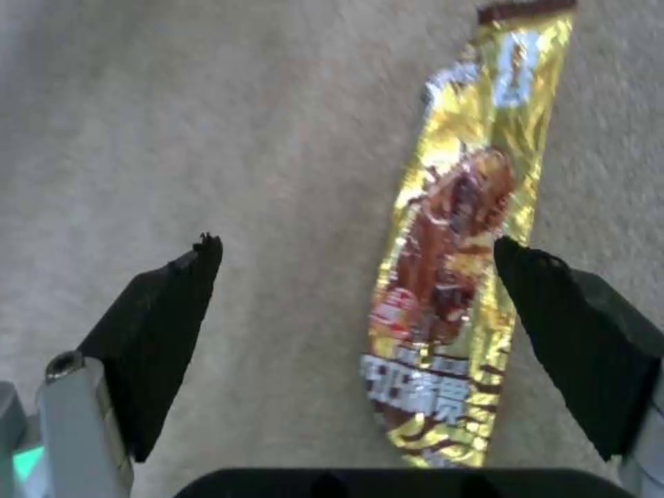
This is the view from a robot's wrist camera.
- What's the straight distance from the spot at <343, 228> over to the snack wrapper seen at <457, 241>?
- about 0.067 metres
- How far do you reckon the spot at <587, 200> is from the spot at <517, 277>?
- about 0.111 metres
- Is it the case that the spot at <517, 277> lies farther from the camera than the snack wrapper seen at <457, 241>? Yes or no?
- no
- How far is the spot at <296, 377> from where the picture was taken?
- about 0.199 metres
